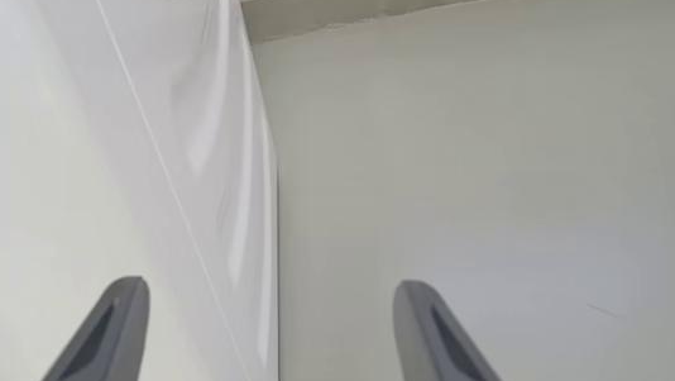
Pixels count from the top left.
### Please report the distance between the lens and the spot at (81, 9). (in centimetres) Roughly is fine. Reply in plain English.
About 20 cm from the camera.

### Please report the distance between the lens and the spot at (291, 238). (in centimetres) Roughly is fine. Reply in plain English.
About 63 cm from the camera.

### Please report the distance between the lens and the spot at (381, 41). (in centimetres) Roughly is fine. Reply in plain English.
About 89 cm from the camera.

